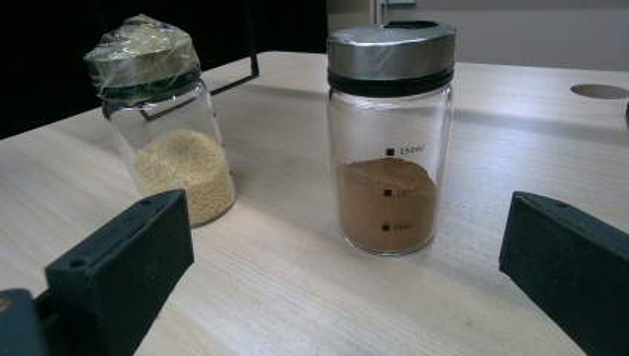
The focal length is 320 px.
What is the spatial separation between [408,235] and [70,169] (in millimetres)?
303

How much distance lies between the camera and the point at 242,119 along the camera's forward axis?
35.9 centimetres

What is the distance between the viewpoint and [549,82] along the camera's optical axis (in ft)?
1.233

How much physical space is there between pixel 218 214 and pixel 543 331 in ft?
0.597

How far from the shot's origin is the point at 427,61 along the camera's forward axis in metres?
0.122

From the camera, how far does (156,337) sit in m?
0.146

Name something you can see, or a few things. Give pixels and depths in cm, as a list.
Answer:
- silver lid (392, 54): 11.9 cm

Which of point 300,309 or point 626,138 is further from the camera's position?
point 626,138

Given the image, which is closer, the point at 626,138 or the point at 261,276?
the point at 261,276

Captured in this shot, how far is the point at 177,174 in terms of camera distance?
7.41 inches

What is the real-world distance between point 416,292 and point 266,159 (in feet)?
0.554

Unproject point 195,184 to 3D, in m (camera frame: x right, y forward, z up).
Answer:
(-0.072, 0.195, -0.003)

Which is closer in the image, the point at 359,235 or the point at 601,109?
the point at 359,235

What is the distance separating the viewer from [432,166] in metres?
0.149

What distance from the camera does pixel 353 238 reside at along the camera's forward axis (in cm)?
17.9

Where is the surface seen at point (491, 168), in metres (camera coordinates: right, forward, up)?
(0.132, 0.236, 0.008)

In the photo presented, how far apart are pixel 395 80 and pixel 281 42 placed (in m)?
1.253

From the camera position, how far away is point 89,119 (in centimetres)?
40.3
